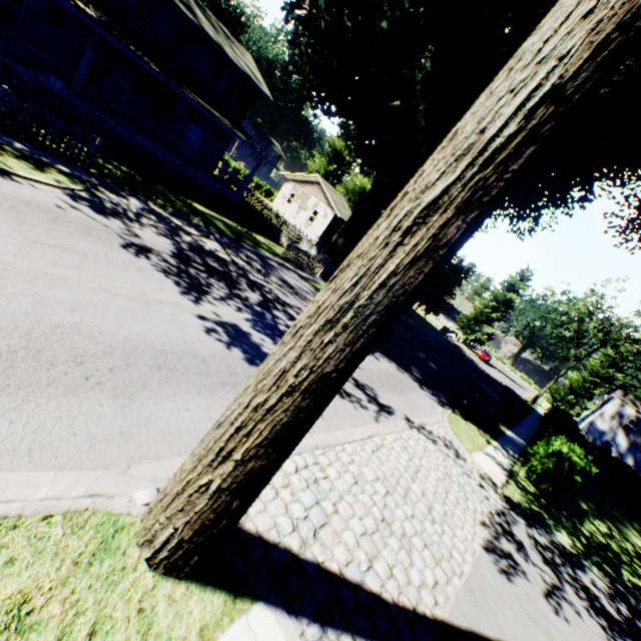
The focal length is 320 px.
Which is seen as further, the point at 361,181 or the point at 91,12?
the point at 361,181

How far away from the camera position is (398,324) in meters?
27.9

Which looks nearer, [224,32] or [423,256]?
[423,256]

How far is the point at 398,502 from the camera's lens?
6836mm

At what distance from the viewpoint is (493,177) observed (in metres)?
2.25

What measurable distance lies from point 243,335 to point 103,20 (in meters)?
18.6

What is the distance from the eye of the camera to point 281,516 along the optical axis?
15.8 ft

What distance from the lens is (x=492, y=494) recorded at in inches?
410

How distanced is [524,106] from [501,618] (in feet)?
27.0

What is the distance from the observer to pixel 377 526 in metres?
5.86

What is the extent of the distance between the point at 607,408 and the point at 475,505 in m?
40.2

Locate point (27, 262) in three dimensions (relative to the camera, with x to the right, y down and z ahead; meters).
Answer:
(-5.44, -1.07, 5.95)

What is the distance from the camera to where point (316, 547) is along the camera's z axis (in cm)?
473

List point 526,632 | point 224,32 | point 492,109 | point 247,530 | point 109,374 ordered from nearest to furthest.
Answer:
point 492,109, point 247,530, point 109,374, point 526,632, point 224,32

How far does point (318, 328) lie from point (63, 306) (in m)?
5.40

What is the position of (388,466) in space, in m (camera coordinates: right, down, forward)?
(1.64, 3.53, 7.77)

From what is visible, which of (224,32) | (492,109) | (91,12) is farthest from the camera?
(224,32)

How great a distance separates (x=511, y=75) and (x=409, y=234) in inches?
48.8

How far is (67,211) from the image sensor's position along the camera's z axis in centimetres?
842

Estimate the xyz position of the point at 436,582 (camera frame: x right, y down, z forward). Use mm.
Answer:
(2054, 4651, 5691)

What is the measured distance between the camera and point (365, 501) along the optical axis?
621cm

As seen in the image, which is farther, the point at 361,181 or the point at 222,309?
the point at 361,181

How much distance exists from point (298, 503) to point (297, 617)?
59.5 inches
